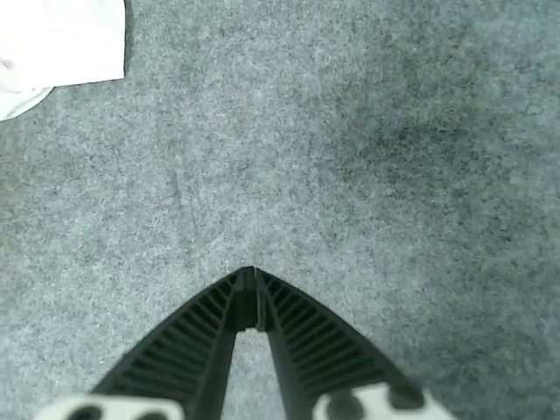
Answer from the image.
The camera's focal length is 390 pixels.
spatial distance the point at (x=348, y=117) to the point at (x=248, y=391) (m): 0.170
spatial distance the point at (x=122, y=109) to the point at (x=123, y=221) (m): 0.068
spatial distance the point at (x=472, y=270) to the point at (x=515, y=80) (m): 0.104
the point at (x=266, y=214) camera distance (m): 0.231
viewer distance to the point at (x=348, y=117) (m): 0.223
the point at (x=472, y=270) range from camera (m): 0.218
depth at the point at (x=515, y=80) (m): 0.211
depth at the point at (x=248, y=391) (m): 0.235
